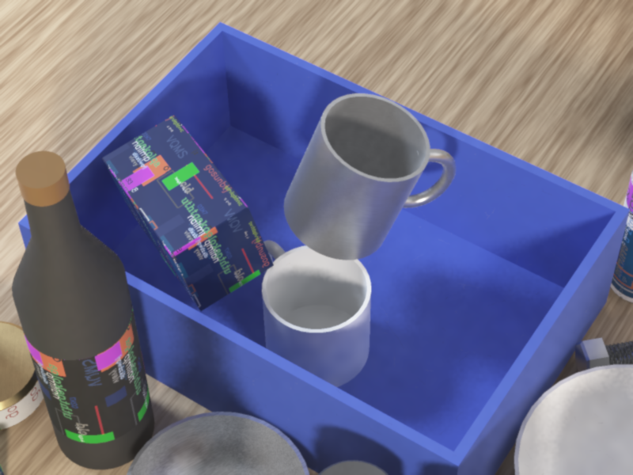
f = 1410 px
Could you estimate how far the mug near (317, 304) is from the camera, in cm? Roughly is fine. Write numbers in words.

one hundred fourteen centimetres

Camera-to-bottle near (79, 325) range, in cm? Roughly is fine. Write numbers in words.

ninety-two centimetres

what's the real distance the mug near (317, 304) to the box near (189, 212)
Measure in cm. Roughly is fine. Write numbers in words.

sixteen centimetres

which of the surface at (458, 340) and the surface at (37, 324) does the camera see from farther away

the surface at (458, 340)

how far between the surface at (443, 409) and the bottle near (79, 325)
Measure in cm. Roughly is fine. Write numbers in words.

thirty-one centimetres

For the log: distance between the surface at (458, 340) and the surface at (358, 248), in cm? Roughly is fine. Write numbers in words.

thirteen centimetres

